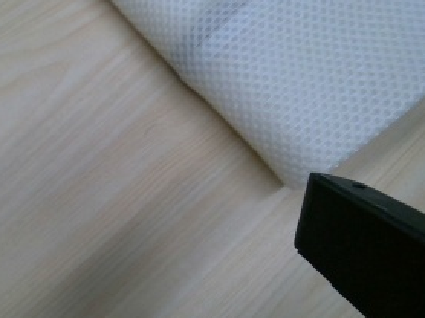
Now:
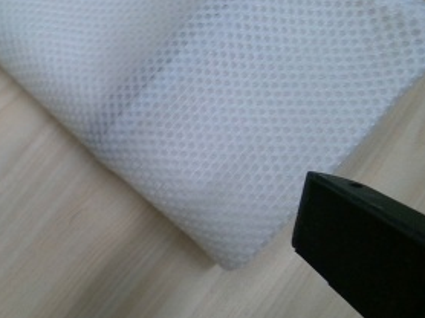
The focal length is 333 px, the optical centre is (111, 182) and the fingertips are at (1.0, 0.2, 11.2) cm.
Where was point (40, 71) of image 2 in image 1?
out of view
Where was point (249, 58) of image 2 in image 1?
out of view
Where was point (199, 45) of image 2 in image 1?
out of view
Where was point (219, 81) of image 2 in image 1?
[310, 10]
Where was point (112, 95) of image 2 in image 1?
[201, 18]
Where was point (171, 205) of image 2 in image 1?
[246, 126]
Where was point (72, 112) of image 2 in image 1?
[160, 33]
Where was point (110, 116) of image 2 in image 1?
[197, 39]
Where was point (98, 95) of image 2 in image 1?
[187, 18]
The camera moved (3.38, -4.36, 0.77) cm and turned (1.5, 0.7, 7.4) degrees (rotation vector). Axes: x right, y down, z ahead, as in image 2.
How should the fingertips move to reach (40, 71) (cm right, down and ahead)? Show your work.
Same point in image 1: out of view, so can't triangulate
Estimated depth ≈ 16.8 cm
Right of the camera = (x - centre x) · depth / focal length = (40 - 111) · 16.8 / 333 = -3.6 cm
Down from the camera = (y - centre y) · depth / focal length = (71 - 182) · 16.8 / 333 = -5.6 cm
Offset = (right, down, depth) - fingertips = (-3.6, -5.6, 16.8) - (1.0, 0.2, 11.2) = (-4.6, -5.8, 5.6) cm
If I closed now, would that point be between the fingertips? no
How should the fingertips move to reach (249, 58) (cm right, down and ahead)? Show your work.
Same point in image 1: out of view, so can't triangulate
Estimated depth ≈ 15.7 cm
Right of the camera = (x - centre x) · depth / focal length = (249 - 111) · 15.7 / 333 = 6.5 cm
Down from the camera = (y - centre y) · depth / focal length = (58 - 182) · 15.7 / 333 = -5.8 cm
Offset = (right, down, depth) - fingertips = (6.5, -5.8, 15.7) - (1.0, 0.2, 11.2) = (5.5, -6.0, 4.5) cm
If I closed now, would that point be between the fingertips? no
